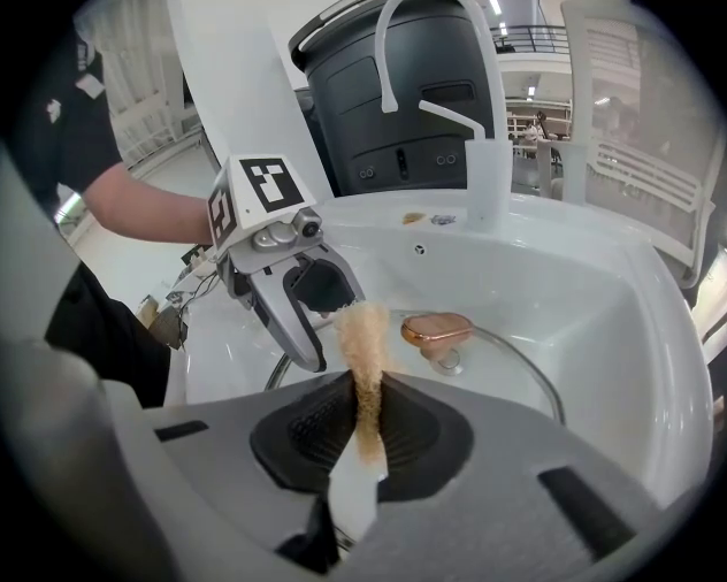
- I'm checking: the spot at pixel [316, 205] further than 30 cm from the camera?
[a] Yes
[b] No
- [a] Yes
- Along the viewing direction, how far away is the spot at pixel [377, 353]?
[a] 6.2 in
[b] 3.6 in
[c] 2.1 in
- [b] 3.6 in
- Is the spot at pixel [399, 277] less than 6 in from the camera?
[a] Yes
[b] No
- [b] No
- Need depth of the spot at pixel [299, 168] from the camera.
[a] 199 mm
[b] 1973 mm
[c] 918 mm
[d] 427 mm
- [d] 427 mm
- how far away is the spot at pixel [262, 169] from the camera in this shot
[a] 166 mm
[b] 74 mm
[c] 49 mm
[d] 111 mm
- [d] 111 mm
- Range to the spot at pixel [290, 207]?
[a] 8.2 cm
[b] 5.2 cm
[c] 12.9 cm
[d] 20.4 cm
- [c] 12.9 cm
